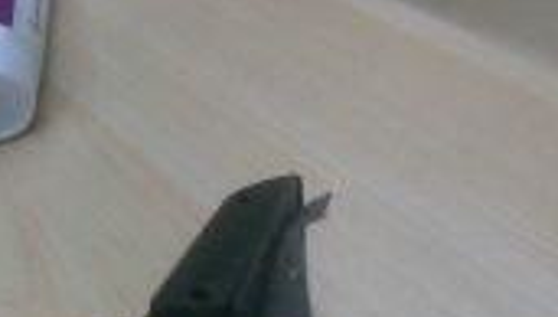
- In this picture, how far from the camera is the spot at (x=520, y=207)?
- About 164 millimetres.
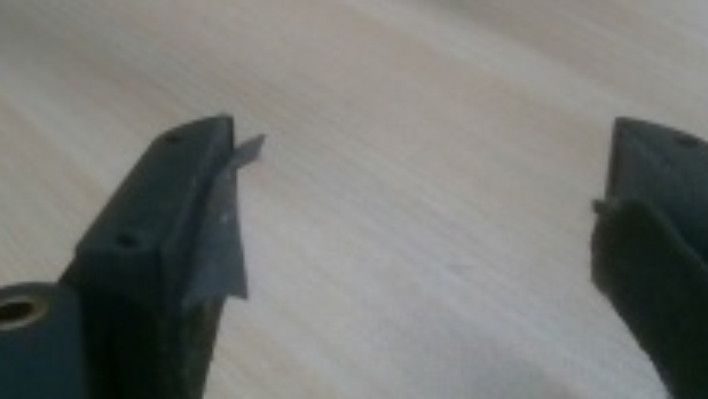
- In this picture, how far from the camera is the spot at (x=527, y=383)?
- About 142 millimetres.
